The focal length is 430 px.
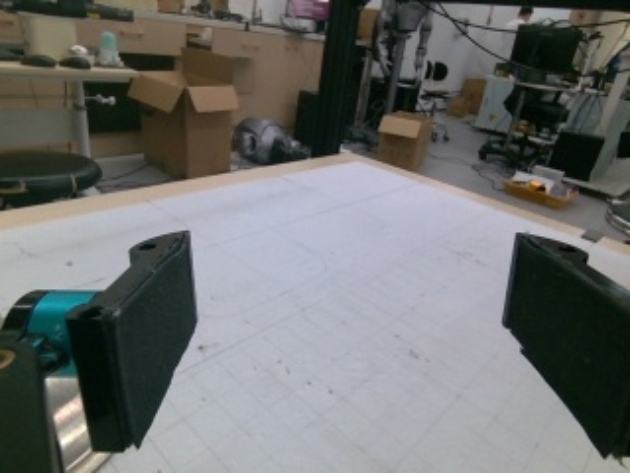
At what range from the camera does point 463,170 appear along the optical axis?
3.340 metres

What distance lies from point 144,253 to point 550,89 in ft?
13.760

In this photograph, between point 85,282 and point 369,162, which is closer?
point 85,282

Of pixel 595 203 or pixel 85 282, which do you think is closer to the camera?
pixel 85 282

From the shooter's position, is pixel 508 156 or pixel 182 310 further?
pixel 508 156

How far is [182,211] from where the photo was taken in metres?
0.474

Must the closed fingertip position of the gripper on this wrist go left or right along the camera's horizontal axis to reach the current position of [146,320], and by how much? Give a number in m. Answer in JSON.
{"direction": "left", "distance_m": 0.038}

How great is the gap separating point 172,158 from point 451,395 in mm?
2380

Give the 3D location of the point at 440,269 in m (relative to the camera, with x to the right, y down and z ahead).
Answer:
(0.124, 0.032, 0.426)

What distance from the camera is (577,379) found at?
7.7 centimetres

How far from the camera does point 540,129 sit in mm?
4015

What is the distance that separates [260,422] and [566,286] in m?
0.195

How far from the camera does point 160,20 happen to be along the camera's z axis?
258.5 centimetres

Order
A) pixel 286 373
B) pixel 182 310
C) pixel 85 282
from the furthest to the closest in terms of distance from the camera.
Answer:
1. pixel 85 282
2. pixel 286 373
3. pixel 182 310

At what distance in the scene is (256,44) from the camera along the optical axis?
295.1cm

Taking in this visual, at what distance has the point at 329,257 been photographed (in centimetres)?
42.0

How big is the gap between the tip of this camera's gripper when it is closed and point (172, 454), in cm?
16.1

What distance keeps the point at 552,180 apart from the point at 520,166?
524 mm

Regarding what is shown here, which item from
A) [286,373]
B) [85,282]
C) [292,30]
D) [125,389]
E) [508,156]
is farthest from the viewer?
[508,156]

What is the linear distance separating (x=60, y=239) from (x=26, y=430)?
0.392 metres

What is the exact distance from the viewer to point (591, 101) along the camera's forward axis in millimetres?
3364

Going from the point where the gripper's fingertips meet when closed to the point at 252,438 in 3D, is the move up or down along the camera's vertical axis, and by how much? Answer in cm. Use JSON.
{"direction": "down", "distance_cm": 9.9}

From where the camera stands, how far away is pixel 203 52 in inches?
95.39

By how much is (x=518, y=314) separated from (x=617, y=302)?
2.9cm

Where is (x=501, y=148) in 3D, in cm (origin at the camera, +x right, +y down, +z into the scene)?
(168.1, -79.2, 387.1)

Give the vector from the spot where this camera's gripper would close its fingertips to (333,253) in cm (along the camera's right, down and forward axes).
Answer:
(1.0, 0.9, 31.3)

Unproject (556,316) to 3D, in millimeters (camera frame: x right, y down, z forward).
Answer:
(47, 16, 84)
